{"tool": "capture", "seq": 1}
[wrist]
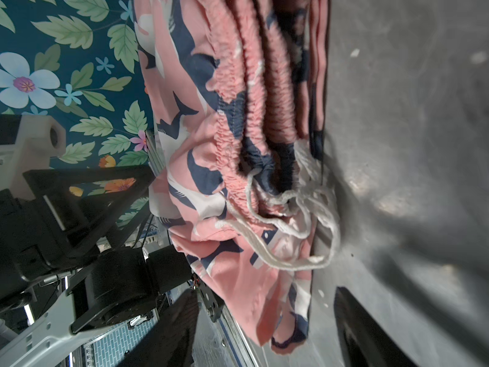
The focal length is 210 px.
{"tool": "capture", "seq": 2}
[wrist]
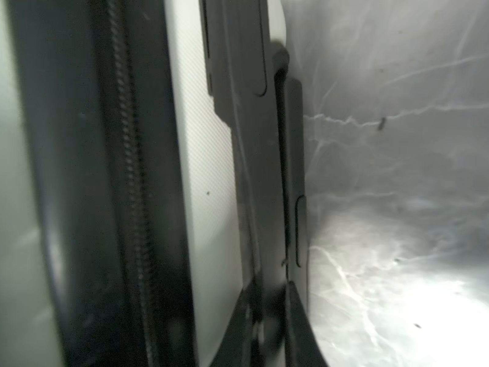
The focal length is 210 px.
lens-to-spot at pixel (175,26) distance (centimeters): 7
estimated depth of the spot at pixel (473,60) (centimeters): 7
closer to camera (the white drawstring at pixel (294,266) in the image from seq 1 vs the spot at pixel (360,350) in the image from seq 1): spot at pixel (360,350) in the image from seq 1
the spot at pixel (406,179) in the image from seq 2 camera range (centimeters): 9
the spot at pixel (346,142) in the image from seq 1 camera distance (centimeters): 9
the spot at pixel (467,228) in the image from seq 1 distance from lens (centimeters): 6
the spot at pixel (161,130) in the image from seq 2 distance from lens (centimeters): 7
